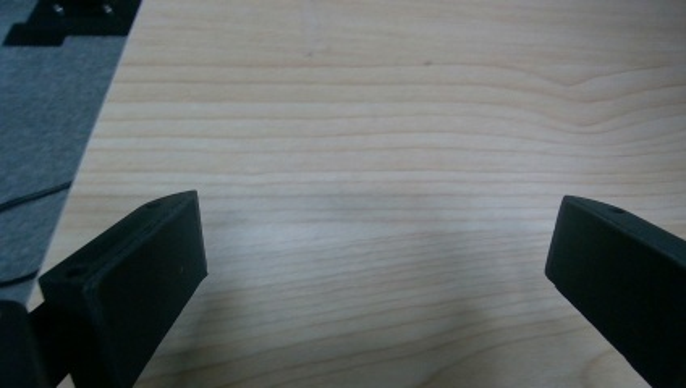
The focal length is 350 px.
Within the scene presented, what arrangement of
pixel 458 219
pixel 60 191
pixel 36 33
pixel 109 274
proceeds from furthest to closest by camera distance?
pixel 36 33, pixel 60 191, pixel 458 219, pixel 109 274

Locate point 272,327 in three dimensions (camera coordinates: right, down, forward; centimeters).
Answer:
(-2.1, 4.0, 10.6)

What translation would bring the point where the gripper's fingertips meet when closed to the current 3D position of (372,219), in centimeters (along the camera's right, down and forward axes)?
(0.1, 0.1, 1.2)

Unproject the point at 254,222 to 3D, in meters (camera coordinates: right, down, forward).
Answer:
(-0.031, 0.010, 0.122)

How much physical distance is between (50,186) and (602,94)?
1003 mm

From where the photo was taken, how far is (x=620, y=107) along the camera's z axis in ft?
0.523

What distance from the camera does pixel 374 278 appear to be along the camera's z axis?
4.54 inches

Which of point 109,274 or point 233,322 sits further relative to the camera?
point 233,322

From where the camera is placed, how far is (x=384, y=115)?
0.148 meters

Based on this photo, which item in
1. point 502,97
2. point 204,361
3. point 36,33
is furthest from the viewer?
point 36,33

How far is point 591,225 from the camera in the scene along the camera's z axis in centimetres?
7.8

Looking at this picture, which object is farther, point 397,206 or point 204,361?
point 397,206

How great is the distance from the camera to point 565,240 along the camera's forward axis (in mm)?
86

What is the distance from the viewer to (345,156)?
0.138m

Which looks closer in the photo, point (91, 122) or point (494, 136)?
point (494, 136)

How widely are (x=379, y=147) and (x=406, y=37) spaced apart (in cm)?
7.1

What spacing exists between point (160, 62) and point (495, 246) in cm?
15.9

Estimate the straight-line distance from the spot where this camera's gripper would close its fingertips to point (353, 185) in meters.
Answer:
0.022

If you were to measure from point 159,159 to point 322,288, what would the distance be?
0.256ft

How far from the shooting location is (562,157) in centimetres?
14.3

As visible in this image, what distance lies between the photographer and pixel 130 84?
14.7cm

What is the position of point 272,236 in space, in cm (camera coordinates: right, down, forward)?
(-2.4, 1.4, 12.0)

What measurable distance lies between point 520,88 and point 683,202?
3.02 inches

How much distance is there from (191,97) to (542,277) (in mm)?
150

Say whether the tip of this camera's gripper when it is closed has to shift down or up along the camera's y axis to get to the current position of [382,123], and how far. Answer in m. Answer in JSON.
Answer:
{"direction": "up", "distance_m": 0.037}

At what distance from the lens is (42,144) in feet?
2.761

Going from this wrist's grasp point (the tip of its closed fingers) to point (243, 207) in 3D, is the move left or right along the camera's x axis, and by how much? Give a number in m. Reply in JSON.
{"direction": "left", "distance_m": 0.045}
